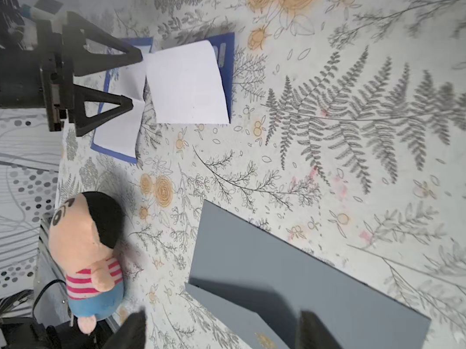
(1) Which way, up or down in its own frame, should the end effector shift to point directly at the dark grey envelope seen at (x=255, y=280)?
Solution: Down.
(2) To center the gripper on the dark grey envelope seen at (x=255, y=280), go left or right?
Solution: Right.
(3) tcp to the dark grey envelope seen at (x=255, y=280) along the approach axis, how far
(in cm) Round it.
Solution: 15 cm.
